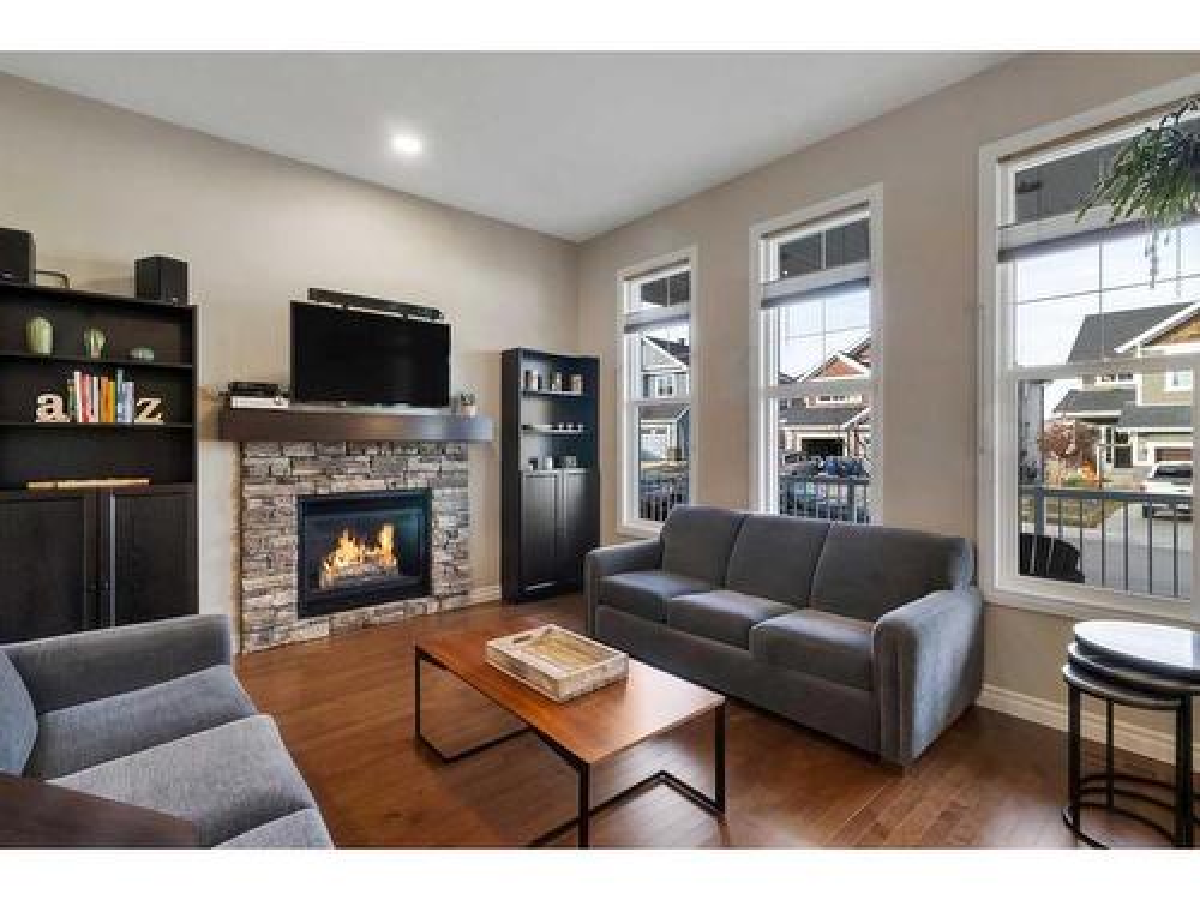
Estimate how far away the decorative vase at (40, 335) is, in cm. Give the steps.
Opposite edges: (40, 315), (40, 354)
Actual span ≈ 18.3 cm
Span in the image = 354 - 315 = 39 px
Focal length ≈ 570 px
Distance from the camera = focal length · actual span / span in the image = 570 · 18.3 / 39 = 267.5 cm
